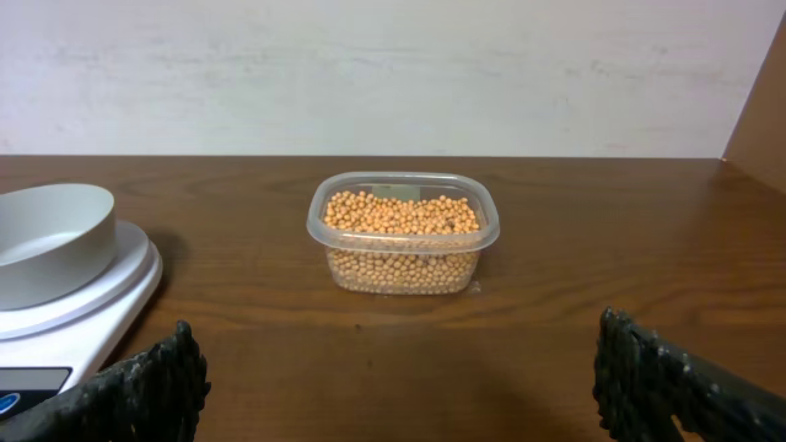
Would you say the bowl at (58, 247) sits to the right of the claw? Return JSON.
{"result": false}
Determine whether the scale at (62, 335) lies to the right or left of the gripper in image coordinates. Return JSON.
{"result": "left"}
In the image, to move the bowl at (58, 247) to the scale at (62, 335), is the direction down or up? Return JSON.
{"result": "down"}
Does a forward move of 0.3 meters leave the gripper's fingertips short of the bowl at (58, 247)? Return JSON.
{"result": false}
